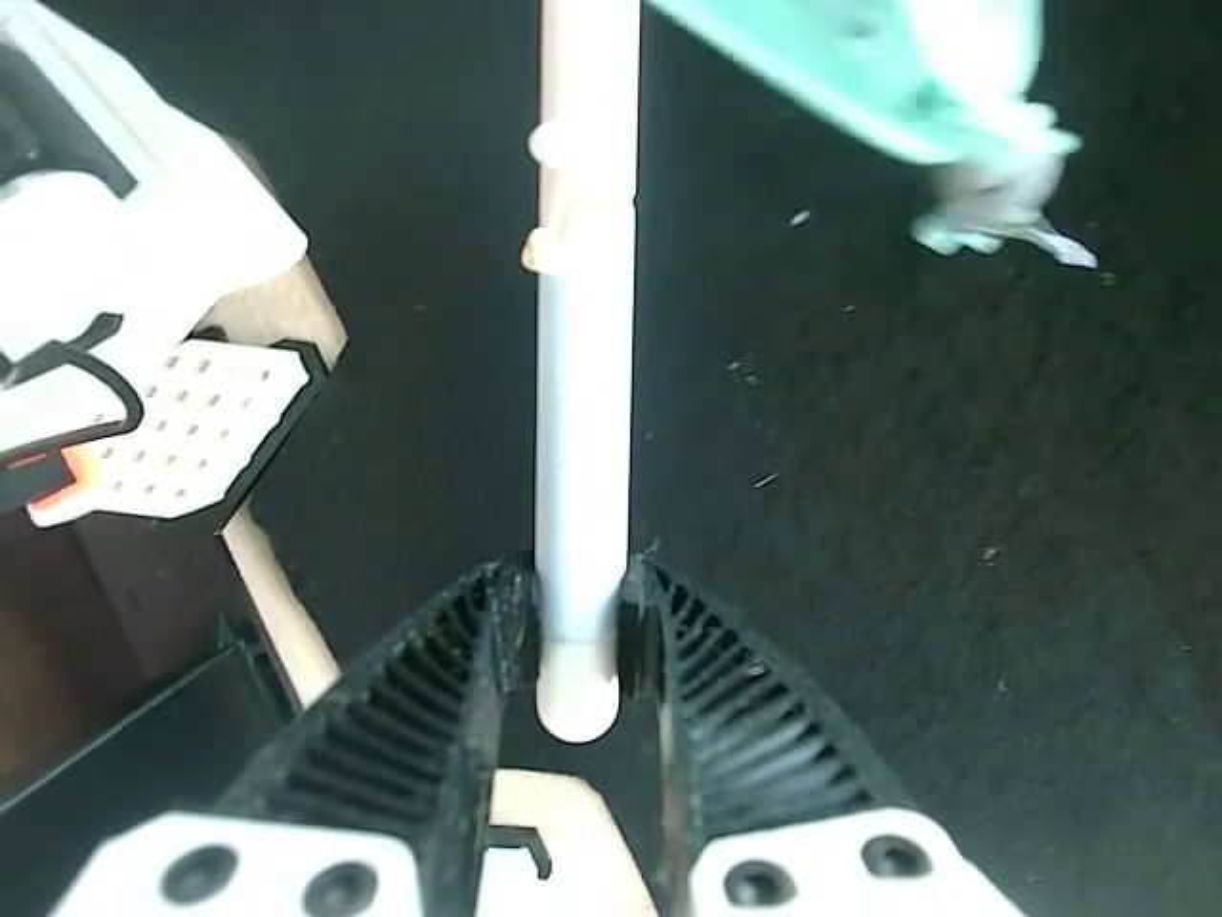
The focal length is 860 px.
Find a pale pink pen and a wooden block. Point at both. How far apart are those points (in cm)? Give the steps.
Pale pink pen: pixel (587, 325), depth ≈ 12.7 cm
Wooden block: pixel (172, 404), depth ≈ 26.4 cm
Gap across the image ≈ 13.4 cm
Depth gap = 26.4 - 12.7 = 13.7 cm
Distance = √(gap across the image² + depth gap²) = √(13.4² + 13.7²) = 19.2 cm
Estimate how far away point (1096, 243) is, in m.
0.294
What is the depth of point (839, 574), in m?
0.291
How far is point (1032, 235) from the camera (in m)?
0.292
